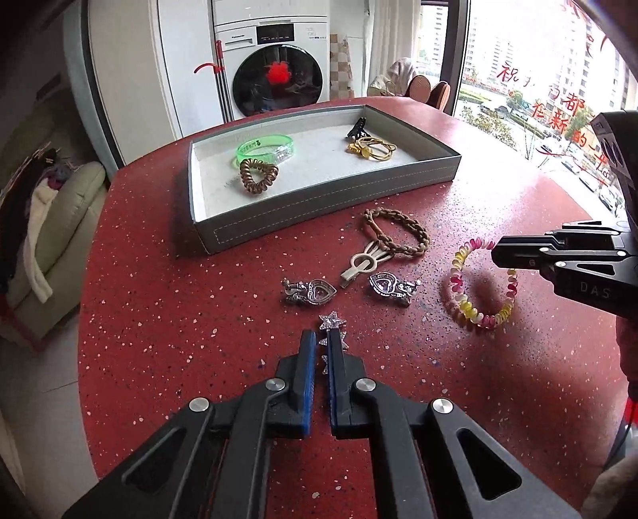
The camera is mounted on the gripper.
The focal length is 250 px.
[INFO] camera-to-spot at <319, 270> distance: 7.0 inches
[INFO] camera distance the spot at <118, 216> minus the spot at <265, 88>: -29.3 inches
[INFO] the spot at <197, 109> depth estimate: 37.0 inches
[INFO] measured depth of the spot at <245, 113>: 41.4 inches
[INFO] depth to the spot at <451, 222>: 8.3 inches
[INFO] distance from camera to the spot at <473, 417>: 4.3 inches
